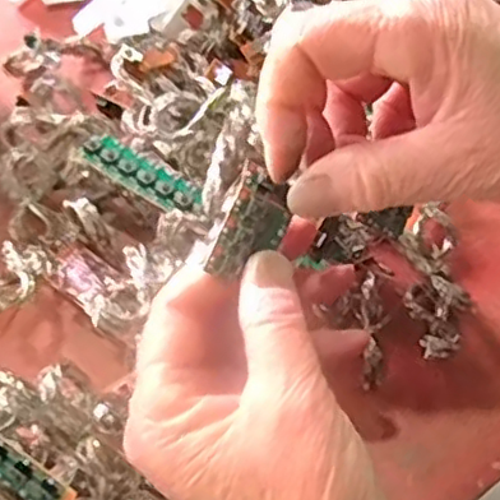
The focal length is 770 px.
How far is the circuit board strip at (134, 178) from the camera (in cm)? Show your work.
Endpoints: (85, 142), (200, 206)
Physical span: about 5.7 cm
Apparent span = sqrt((200 - 85)^2 + (206 - 142)^2) = 132 px
Depth = focal length * physical span / apparent span = 770 * 5.7 / 132 = 33.2 cm
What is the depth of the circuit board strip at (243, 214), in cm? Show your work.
Endpoints: (264, 170), (216, 276)
Physical span: about 3.8 cm
Apparent span = sqrt((264 - 216)^2 + (276 - 170)^2) = 116 px
Depth = focal length * physical span / apparent span = 770 * 3.8 / 116 = 25.2 cm
